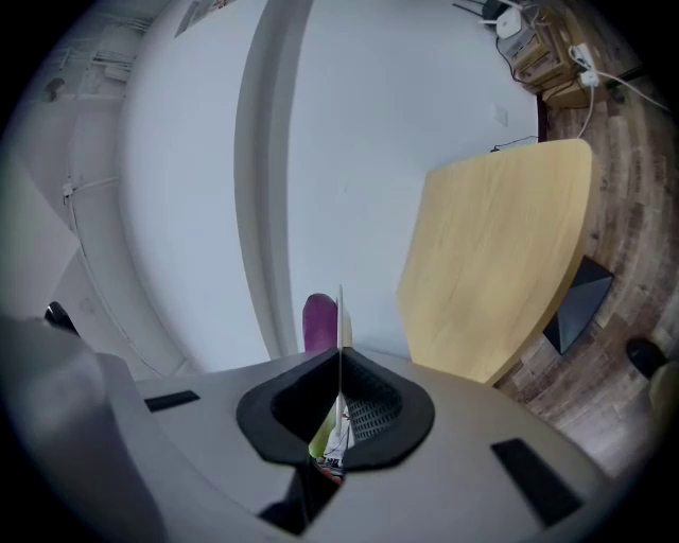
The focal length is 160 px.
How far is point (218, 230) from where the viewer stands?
24.98 inches

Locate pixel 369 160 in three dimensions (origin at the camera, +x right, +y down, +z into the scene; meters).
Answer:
(0.119, -0.454, 0.580)

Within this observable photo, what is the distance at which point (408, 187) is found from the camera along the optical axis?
599mm

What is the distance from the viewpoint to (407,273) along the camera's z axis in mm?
703

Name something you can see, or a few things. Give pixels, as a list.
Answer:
- eggplant [319,317]

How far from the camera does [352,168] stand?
60.4 cm

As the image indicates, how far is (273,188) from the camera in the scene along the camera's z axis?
2.255 ft

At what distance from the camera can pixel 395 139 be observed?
52.3cm

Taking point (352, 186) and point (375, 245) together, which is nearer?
point (352, 186)

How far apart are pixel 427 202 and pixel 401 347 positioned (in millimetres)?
942

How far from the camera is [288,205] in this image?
0.717 metres

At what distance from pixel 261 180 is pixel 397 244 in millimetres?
725

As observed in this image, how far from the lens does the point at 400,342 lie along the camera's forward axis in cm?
100.2

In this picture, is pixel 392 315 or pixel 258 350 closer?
pixel 392 315

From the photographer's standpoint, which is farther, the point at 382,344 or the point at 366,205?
the point at 382,344

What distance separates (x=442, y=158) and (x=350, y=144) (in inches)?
15.39

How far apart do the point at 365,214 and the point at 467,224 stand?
440mm

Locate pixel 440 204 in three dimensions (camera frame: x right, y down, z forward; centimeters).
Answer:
(32.0, -21.3, 44.4)
